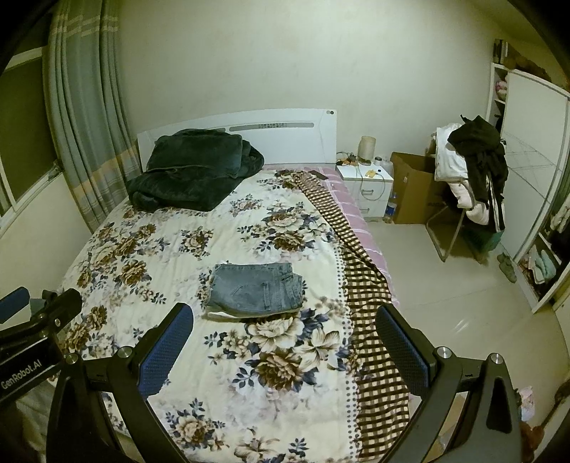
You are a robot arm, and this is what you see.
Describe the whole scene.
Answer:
This is a bedroom seen from above, with a large bed covered in a flowery spread and some folded fabric lying on it. A small white cabinet and a cardboard box stand near the far wall, and clothes are piled on a chair to the right. Parts of a black robot gripper show at the bottom and left of the view.
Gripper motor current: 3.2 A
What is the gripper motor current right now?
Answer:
It is 3.2 A.
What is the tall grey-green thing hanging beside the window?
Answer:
It is a curtain.
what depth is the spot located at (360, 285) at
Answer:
2.8ft
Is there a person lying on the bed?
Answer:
No, nobody is lying on the bed.
